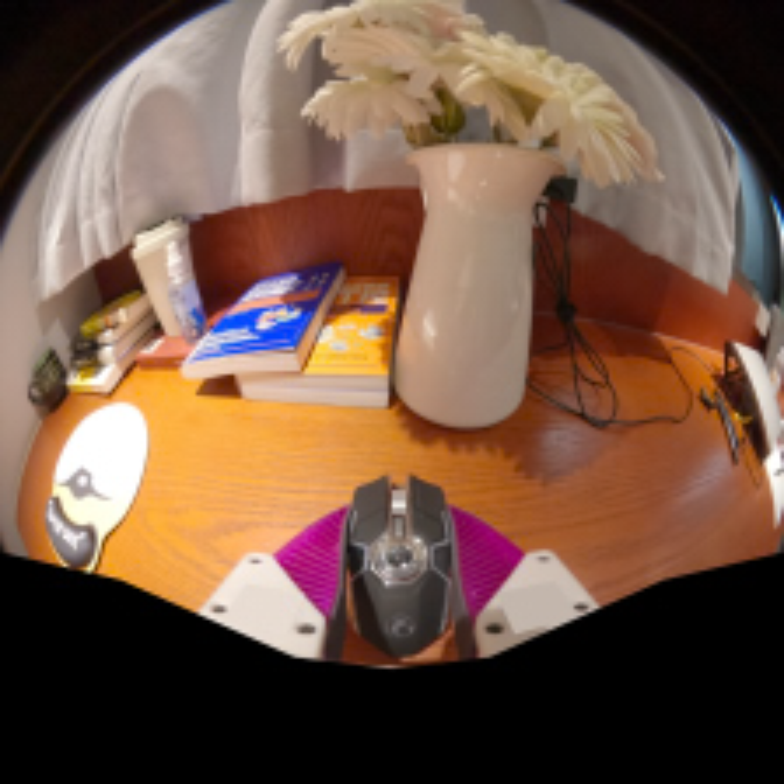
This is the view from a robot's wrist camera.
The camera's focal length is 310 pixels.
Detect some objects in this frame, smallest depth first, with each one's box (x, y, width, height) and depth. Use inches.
- white ceramic vase: [392, 144, 172, 283]; 8.1 in
- yellow book: [238, 276, 161, 130]; 11.0 in
- blue book: [178, 262, 168, 116]; 11.1 in

